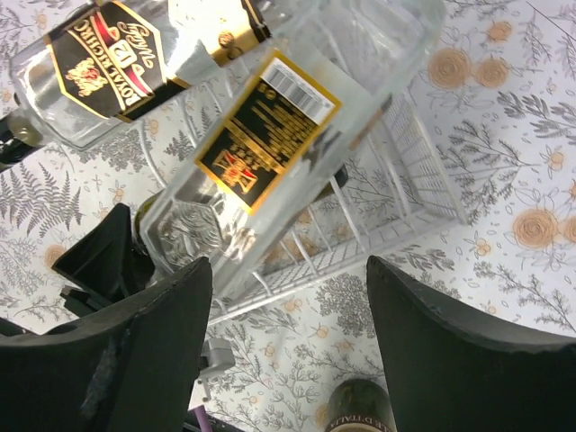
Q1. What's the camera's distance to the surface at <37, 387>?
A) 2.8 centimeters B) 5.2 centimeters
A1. B

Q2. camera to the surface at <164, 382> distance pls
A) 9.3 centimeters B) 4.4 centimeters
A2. A

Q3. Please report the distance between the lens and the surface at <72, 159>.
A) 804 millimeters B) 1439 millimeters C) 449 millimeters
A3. C

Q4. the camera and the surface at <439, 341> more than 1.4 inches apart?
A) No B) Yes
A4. B

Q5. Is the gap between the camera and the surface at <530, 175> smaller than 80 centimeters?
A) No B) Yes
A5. B

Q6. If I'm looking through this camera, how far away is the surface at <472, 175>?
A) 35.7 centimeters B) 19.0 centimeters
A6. A

